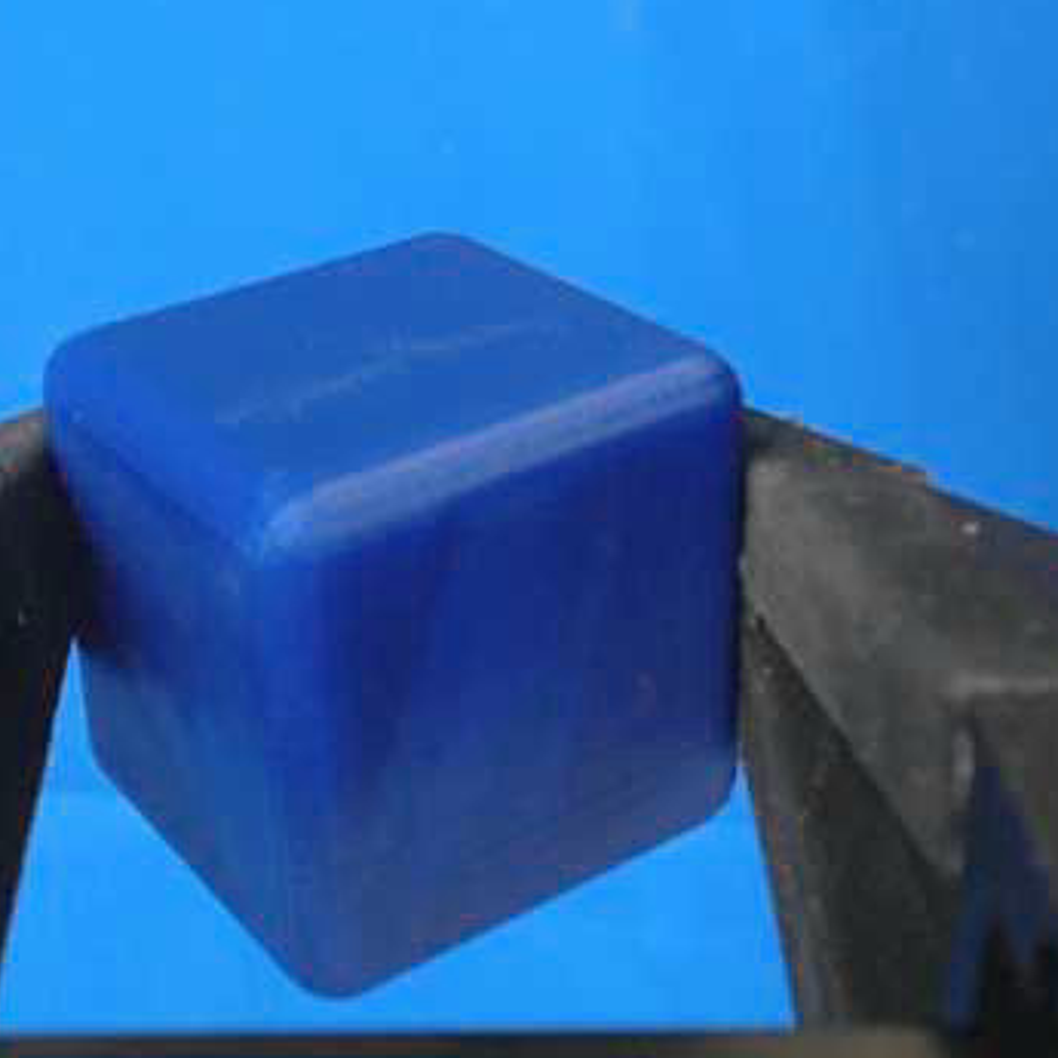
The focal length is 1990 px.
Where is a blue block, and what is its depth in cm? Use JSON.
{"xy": [406, 495], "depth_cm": 12.1}
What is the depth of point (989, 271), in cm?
46.0
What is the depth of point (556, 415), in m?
0.127
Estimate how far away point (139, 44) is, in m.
0.429
